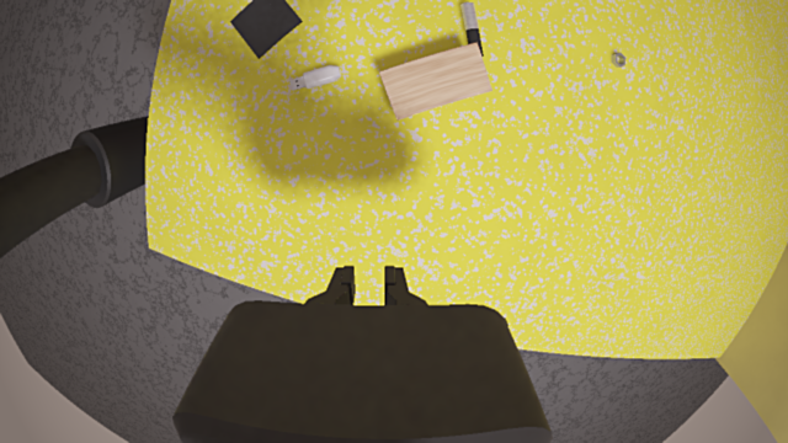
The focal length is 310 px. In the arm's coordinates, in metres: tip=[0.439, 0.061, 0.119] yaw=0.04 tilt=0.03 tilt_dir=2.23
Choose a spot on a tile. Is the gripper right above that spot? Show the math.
Tile: at (265, 23)
Where the gripper would land: (377, 213)
Offset right in the image ~ -0.089 m
Offset up in the image ~ 0.163 m
Image right, in the arm's axes = (cos(yaw), sin(yaw)) = (cos(0.04), sin(0.04)) = (0.999, 0.040)
Image up, in the arm's axes = (-sin(yaw), cos(yaw)) = (-0.040, 0.999)
Move = offset right * image right + offset up * image up = -0.089 * (0.999, 0.040) + 0.163 * (-0.040, 0.999) = (-0.095, 0.159) m
New position = tip + move = (0.439, 0.061) + (-0.095, 0.159) = (0.344, 0.220) m
Distance to move = sqrt((-0.095)**2 + 0.159**2) = 0.185 m
Lined up (within 0.02 m)? 0.185 >= 0.02, so no
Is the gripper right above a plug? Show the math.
Plug: at (317, 78)
Where the gripper would land: (377, 213)
Offset right in the image ~ -0.043 m
Offset up in the image ~ 0.112 m
Image right, in the arm's axes = (cos(yaw), sin(yaw)) = (cos(0.04), sin(0.04)) = (0.999, 0.040)
Image up, in the arm's axes = (-sin(yaw), cos(yaw)) = (-0.040, 0.999)
Move = offset right * image right + offset up * image up = -0.043 * (0.999, 0.040) + 0.112 * (-0.040, 0.999) = (-0.047, 0.110) m
New position = tip + move = (0.439, 0.061) + (-0.047, 0.110) = (0.392, 0.171) m
Distance to move = sqrt((-0.047)**2 + 0.110**2) = 0.120 m
Lined up (within 0.02 m)? 0.120 >= 0.02, so no
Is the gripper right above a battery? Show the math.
Battery: at (472, 25)
Where the gripper would land: (377, 213)
Offset right in the image ~ 0.070 m
Offset up in the image ~ 0.154 m
Image right, in the arm's axes = (cos(yaw), sin(yaw)) = (cos(0.04), sin(0.04)) = (0.999, 0.040)
Image up, in the arm's axes = (-sin(yaw), cos(yaw)) = (-0.040, 0.999)
Move = offset right * image right + offset up * image up = 0.070 * (0.999, 0.040) + 0.154 * (-0.040, 0.999) = (0.064, 0.157) m
New position = tip + move = (0.439, 0.061) + (0.064, 0.157) = (0.503, 0.218) m
Distance to move = sqrt(0.064**2 + 0.157**2) = 0.170 m
Lined up (within 0.02 m)? 0.170 >= 0.02, so no
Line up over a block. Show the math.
Block: at (436, 80)
Where the gripper would land: (377, 213)
Offset right in the image ~ 0.040 m
Offset up in the image ~ 0.108 m
Image right, in the arm's axes = (cos(yaw), sin(yaw)) = (cos(0.04), sin(0.04)) = (0.999, 0.040)
Image up, in the arm's axes = (-sin(yaw), cos(yaw)) = (-0.040, 0.999)
Move = offset right * image right + offset up * image up = 0.040 * (0.999, 0.040) + 0.108 * (-0.040, 0.999) = (0.036, 0.109) m
New position = tip + move = (0.439, 0.061) + (0.036, 0.109) = (0.475, 0.170) m
Distance to move = sqrt(0.036**2 + 0.109**2) = 0.115 m
Lined up before moving (within 0.02 m)? 0.115 >= 0.02, so no
